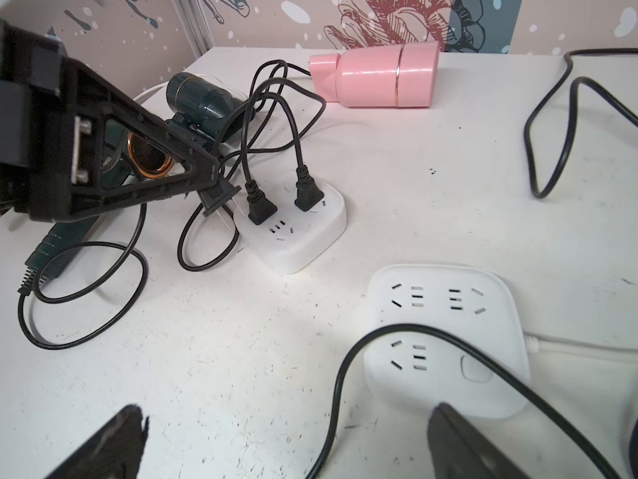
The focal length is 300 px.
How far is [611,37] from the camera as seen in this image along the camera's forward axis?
42.8 cm

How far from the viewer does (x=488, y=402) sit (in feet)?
0.613

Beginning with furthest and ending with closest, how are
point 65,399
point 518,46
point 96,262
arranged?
point 518,46
point 96,262
point 65,399

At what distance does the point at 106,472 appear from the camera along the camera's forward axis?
69mm

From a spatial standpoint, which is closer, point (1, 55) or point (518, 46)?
point (1, 55)

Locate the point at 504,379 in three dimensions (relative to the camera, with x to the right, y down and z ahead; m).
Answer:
(0.105, 0.075, 0.186)

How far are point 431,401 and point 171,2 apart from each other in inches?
32.97

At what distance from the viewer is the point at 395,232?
1.005 ft

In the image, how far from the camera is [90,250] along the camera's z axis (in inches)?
14.06

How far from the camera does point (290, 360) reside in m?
0.245

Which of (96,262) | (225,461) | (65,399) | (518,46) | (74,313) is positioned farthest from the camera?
(518,46)

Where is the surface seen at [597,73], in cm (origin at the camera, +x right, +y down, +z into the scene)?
(32.3, -18.1, 39.9)

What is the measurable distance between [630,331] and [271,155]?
1.211 ft

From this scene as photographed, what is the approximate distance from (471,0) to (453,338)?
47.5 cm

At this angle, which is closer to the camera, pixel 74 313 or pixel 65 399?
pixel 65 399

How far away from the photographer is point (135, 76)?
627 mm

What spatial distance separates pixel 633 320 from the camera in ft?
0.764

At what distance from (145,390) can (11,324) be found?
213 mm

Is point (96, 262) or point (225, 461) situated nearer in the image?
point (225, 461)

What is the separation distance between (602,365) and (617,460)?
5.1 centimetres

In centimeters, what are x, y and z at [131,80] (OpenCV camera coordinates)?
(-40.7, -31.8, 62.2)

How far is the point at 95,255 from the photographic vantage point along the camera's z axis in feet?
1.150

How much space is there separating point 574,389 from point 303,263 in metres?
0.205
